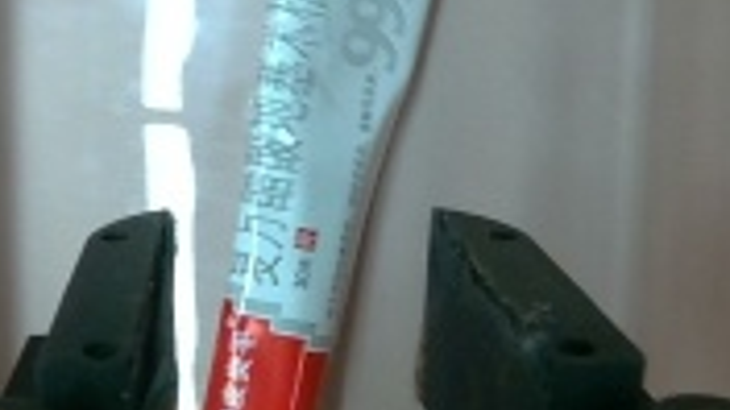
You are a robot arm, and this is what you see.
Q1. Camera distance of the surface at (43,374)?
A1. From the viewpoint of this photo, the surface at (43,374) is 6.9 cm away.

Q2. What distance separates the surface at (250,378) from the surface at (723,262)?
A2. The distance separating the surface at (250,378) and the surface at (723,262) is roughly 9.0 cm.

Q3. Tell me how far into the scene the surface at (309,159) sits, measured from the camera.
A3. The surface at (309,159) has a depth from the camera of 16.8 cm.

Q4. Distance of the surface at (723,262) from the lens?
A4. In this image, the depth of the surface at (723,262) is roughly 17.8 cm.

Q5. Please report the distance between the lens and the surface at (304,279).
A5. From the viewpoint of this photo, the surface at (304,279) is 16.8 cm away.

